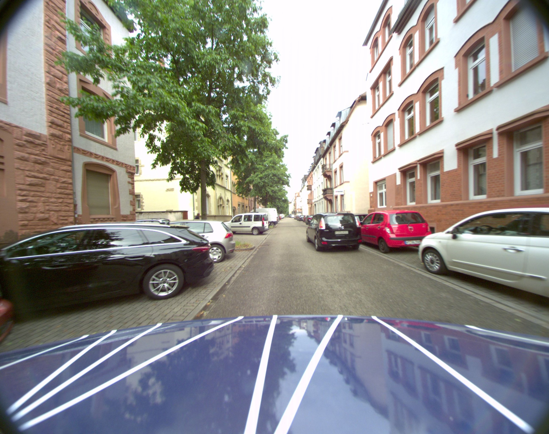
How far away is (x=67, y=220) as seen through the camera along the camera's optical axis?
7.07 metres

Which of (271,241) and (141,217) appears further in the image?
(141,217)

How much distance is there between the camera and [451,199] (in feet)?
25.7

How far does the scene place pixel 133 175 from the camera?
10449 millimetres

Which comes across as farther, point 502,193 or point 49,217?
point 49,217

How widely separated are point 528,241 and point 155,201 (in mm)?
22214

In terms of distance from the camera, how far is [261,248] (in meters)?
10.4

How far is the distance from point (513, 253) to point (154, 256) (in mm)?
5931

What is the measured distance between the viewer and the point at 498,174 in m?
6.07

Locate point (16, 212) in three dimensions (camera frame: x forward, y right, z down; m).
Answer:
(5.74, -7.70, -0.20)

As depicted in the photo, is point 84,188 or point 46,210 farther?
point 84,188

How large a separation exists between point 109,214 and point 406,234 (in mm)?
12592

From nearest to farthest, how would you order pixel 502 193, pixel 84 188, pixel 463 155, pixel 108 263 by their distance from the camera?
pixel 108 263
pixel 502 193
pixel 463 155
pixel 84 188

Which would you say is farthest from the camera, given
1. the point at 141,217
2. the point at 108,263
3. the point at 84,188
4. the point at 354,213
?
the point at 354,213

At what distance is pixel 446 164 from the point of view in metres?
8.00

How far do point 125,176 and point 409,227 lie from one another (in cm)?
1297

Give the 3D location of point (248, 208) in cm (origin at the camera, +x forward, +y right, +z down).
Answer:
(4271, -593, -234)

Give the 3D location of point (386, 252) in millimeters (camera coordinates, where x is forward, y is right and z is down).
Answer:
(6664, 3846, 1143)

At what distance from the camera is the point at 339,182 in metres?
24.1

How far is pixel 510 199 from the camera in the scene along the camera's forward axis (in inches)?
230

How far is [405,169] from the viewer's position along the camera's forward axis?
10465 millimetres

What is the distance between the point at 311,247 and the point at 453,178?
6.44 meters

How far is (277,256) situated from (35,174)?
8490 mm
